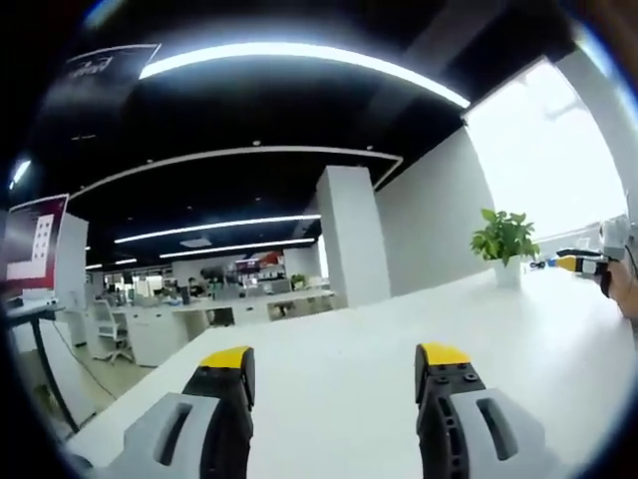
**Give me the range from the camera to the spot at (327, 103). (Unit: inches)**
71.8 in

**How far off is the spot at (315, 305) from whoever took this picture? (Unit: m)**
3.756 m

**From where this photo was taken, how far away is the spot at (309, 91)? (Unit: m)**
1.629 m

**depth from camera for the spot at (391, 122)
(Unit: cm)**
215.8 cm

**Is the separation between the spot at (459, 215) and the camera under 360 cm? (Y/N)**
Y

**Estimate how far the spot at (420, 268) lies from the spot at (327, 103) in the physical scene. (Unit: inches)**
102.3 in

